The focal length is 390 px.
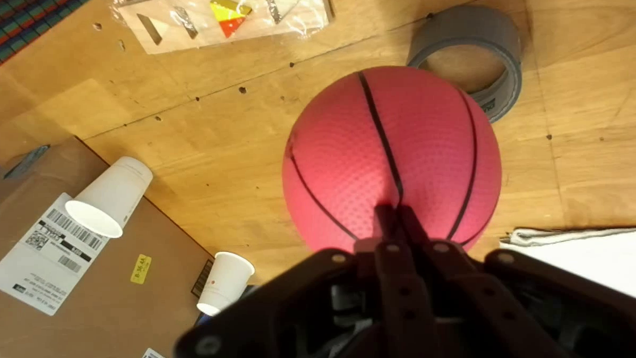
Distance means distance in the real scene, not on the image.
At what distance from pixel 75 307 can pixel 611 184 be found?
71.6cm

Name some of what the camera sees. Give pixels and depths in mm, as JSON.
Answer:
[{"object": "folded white cloth", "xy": [593, 266], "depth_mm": 461}, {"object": "wooden strip", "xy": [206, 27], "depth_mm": 378}]

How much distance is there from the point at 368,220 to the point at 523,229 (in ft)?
1.259

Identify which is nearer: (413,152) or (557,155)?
(413,152)

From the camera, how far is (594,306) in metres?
0.097

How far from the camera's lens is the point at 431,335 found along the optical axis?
80 mm

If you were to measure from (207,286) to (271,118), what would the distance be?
436 mm

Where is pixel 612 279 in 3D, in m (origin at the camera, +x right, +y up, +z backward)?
(0.358, -0.122, -0.467)

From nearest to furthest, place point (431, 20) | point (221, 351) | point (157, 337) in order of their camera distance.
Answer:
point (221, 351) → point (431, 20) → point (157, 337)

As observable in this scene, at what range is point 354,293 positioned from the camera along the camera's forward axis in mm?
121

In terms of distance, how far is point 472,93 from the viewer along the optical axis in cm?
35.7

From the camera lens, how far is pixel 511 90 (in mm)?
295

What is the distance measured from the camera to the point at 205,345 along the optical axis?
85 mm

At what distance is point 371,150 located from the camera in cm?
16.6

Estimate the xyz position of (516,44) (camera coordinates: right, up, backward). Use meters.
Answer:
(0.148, 0.100, -0.288)

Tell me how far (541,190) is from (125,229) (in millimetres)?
632

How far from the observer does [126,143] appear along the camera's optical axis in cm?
60.5

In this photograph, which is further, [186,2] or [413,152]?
[186,2]
